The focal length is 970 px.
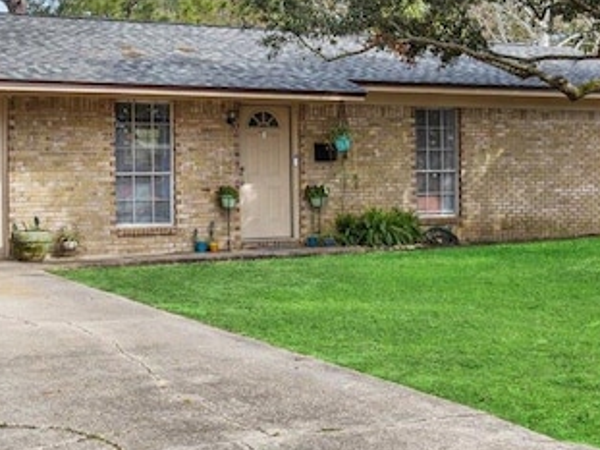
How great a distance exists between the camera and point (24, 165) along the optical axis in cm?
1305

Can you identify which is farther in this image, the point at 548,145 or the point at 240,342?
the point at 548,145

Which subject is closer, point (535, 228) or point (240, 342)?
point (240, 342)

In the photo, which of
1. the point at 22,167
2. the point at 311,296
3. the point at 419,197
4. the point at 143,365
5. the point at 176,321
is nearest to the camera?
the point at 143,365

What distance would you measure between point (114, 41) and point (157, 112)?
2121 mm

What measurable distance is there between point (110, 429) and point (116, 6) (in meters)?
25.0

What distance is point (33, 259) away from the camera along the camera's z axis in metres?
12.8

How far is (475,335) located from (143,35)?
10.6 m

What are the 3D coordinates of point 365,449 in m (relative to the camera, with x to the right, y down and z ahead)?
(0.27, 0.93, 4.11)

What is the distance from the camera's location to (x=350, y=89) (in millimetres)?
14815

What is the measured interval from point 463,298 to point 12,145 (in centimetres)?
677

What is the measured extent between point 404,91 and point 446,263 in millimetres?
4104

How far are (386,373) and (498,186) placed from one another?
11.4 m

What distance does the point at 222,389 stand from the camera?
17.1 ft

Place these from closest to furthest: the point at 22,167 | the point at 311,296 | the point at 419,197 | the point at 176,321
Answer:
the point at 176,321 → the point at 311,296 → the point at 22,167 → the point at 419,197

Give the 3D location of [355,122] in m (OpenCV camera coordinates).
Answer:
(0.89, -1.64, 15.55)

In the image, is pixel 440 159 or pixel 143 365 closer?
pixel 143 365

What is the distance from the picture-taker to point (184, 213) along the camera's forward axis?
14.3 m

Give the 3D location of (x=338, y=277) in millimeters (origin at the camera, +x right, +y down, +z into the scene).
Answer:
(433, 591, 11135)

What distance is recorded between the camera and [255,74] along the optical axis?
1495 centimetres

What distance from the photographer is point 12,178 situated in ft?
42.5

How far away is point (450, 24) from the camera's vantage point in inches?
552

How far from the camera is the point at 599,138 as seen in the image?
17.5 metres
